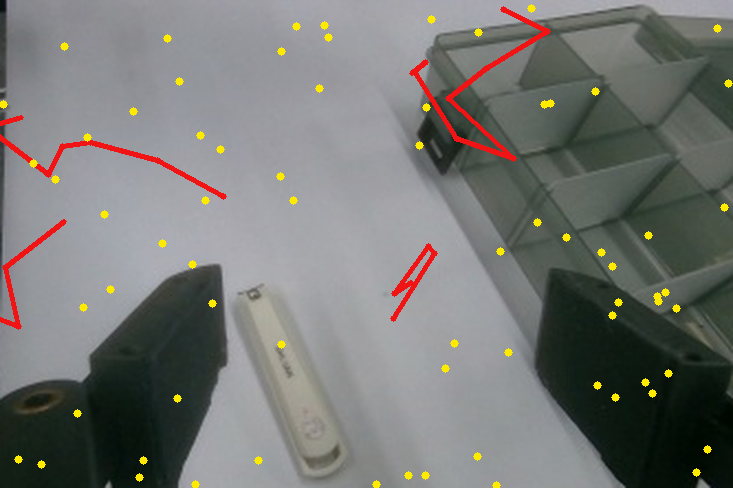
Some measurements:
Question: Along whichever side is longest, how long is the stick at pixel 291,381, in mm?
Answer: 70 mm

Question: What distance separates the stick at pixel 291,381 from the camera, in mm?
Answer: 161 mm

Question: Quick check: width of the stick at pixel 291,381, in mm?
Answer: 17 mm

